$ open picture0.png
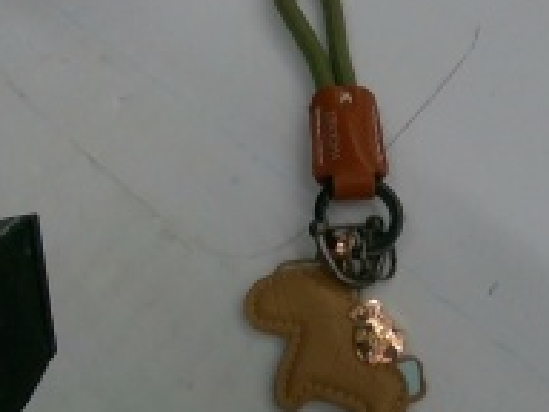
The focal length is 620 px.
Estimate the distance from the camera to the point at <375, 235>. 18.8 cm
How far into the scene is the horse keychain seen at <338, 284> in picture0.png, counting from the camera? 18.4 cm
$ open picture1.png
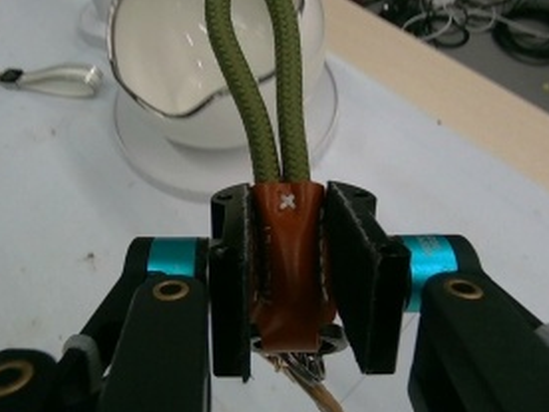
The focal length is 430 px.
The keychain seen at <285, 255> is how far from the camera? 9.2 cm
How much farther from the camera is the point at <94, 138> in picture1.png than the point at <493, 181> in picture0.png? 11.4 cm
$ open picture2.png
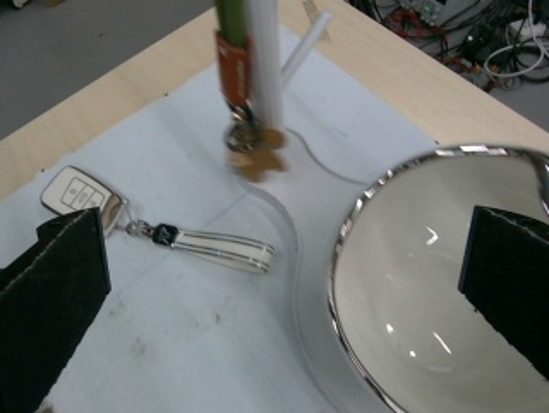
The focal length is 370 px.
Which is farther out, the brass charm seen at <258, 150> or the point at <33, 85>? the point at <33, 85>
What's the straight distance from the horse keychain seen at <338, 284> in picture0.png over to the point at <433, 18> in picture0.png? 11.3 cm
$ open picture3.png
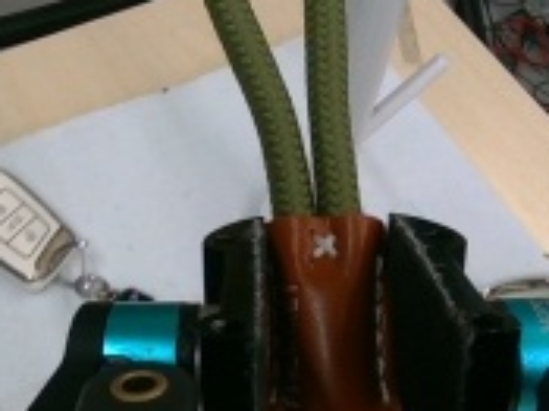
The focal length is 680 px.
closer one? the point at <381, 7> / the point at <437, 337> the point at <437, 337>
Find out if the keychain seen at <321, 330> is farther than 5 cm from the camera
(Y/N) Y
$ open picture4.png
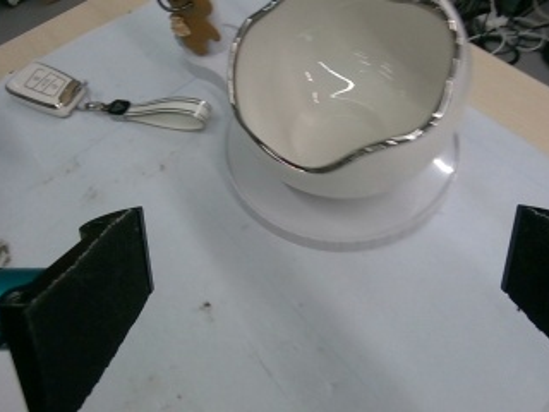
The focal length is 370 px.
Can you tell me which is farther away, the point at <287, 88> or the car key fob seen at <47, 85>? the car key fob seen at <47, 85>
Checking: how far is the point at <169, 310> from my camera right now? 23.4 cm
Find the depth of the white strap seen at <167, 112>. 28.7 cm
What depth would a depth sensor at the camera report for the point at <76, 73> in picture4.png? 34.9 cm
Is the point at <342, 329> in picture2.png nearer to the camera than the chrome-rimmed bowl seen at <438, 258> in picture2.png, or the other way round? the point at <342, 329> in picture2.png
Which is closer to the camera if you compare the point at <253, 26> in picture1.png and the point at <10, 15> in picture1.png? the point at <253, 26> in picture1.png
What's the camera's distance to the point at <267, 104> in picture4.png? 24.7 cm
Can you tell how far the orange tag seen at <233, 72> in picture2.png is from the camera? 17.6 cm
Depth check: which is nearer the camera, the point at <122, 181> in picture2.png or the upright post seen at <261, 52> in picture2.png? the upright post seen at <261, 52> in picture2.png
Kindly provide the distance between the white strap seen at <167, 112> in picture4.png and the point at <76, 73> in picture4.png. 13.0 cm
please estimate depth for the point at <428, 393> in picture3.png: 8.2 cm
